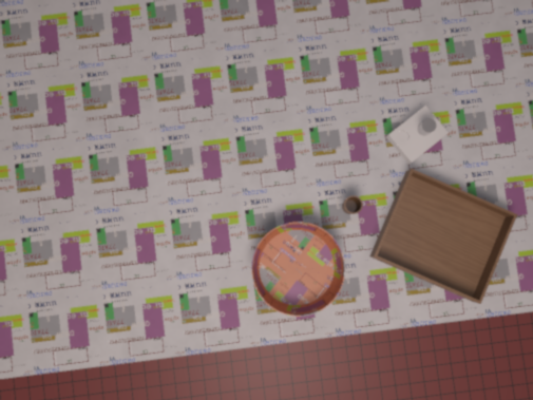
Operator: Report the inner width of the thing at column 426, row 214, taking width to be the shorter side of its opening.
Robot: 7 inches
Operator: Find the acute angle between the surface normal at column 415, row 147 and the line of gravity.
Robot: 0°
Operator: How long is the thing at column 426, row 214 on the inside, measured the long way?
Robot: 9 inches
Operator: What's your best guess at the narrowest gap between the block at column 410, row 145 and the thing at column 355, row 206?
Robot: 5 inches
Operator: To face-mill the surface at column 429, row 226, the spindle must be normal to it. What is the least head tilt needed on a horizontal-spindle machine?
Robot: 90°
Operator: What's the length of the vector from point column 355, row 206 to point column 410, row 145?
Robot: 7 inches
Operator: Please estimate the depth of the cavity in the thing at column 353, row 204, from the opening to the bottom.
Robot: 2 inches
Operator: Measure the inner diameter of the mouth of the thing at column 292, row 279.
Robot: 7 inches
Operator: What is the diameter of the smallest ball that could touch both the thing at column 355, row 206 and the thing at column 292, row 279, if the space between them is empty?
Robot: 2 inches
